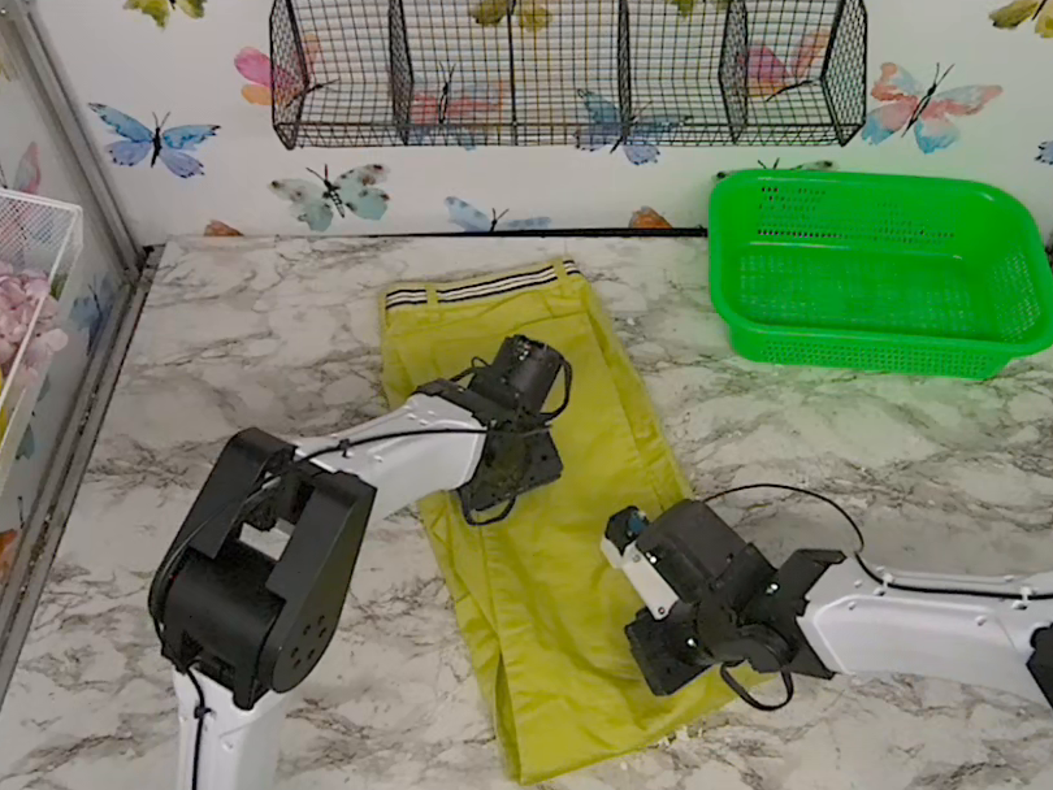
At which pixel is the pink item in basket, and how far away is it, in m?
(16, 312), 0.700 m
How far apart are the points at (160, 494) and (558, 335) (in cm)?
46.5
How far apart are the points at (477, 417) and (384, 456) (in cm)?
12.5
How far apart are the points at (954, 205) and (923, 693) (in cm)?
57.7
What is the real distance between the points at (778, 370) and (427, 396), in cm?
51.8
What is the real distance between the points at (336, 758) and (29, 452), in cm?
50.2
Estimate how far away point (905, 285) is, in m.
1.200
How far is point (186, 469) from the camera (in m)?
1.037
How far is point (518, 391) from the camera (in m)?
0.823
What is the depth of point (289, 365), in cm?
111.9
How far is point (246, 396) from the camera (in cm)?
110.0
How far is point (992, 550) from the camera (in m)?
0.982
